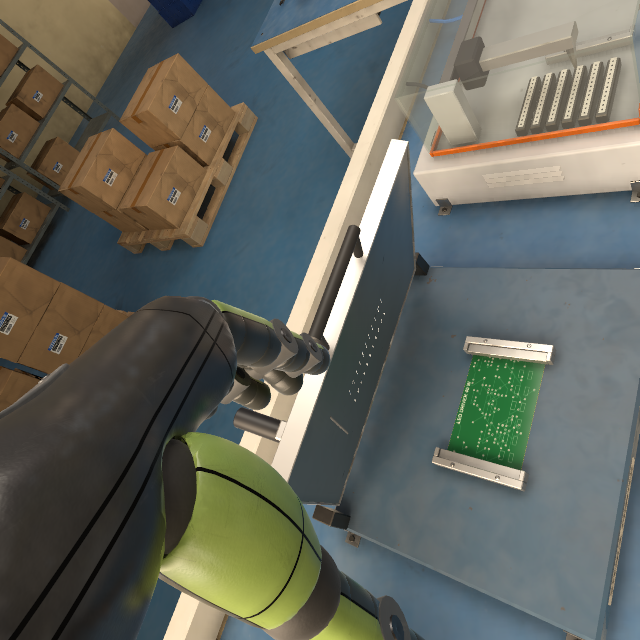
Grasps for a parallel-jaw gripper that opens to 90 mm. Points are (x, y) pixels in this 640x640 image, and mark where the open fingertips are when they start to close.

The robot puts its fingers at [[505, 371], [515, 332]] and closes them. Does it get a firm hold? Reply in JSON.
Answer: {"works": true}

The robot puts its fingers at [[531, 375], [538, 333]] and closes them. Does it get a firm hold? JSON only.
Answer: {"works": true}

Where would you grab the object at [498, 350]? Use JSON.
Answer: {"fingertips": [[504, 366], [512, 336]]}

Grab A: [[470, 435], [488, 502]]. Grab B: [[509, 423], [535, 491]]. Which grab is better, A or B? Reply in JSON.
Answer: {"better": "A", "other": "slips"}

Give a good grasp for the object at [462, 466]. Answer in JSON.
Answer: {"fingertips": [[475, 485], [484, 450]]}

